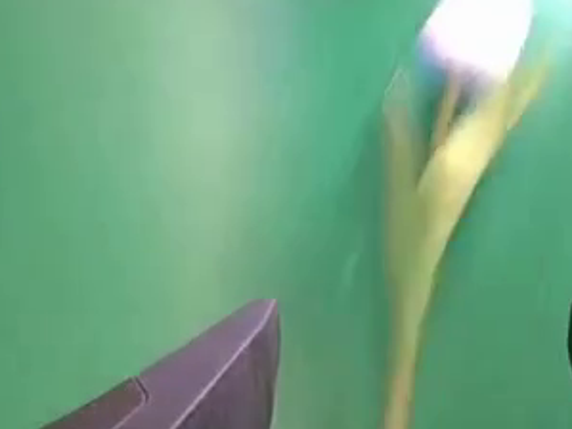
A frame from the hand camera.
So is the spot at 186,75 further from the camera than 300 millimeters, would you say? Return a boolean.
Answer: false
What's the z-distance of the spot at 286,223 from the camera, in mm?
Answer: about 213 millimeters
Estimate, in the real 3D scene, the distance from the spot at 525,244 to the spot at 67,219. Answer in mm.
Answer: about 154 millimeters
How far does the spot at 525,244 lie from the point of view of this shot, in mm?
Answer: about 203 millimeters
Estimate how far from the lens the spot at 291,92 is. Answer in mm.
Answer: about 244 millimeters
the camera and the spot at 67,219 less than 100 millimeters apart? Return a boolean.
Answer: false
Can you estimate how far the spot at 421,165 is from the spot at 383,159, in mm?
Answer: about 14 millimeters
